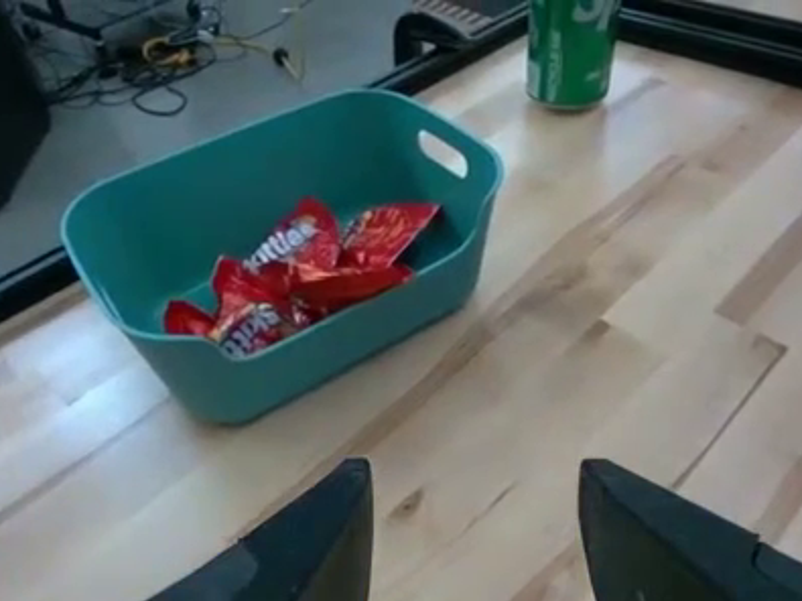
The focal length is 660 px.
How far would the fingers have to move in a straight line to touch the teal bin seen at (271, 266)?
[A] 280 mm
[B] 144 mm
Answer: A
